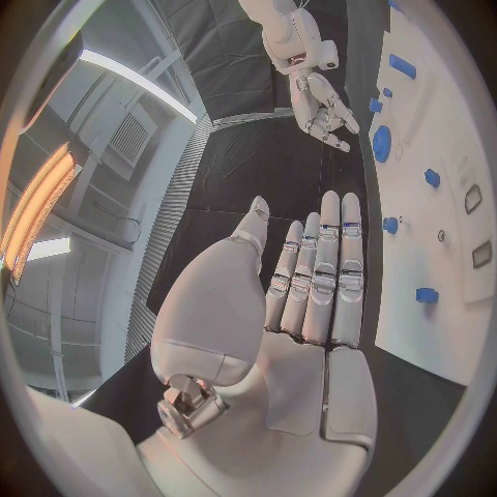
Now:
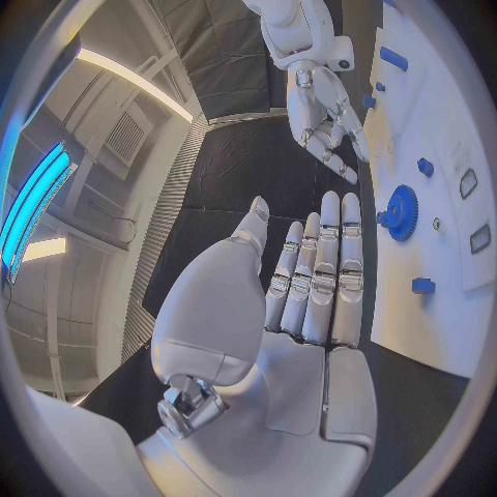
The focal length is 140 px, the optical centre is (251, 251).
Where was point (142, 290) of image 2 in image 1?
[146, 290]
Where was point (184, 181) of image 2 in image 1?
[188, 182]
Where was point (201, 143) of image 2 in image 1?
[205, 144]
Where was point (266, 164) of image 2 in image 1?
[270, 165]
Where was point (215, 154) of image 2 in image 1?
[219, 155]
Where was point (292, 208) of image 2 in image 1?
[293, 209]
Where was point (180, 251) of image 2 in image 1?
[184, 251]
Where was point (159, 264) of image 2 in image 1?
[164, 264]
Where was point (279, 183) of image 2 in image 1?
[283, 185]
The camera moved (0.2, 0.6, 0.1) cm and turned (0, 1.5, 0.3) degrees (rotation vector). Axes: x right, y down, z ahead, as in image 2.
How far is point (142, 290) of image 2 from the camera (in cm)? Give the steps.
Match in image 1: (146, 290)
Lens distortion: too large to triangulate
Depth by eye ≈ 104.6 cm
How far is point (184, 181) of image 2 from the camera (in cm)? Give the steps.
Match in image 1: (188, 182)
Lens distortion: too large to triangulate
Depth by eye ≈ 114.8 cm
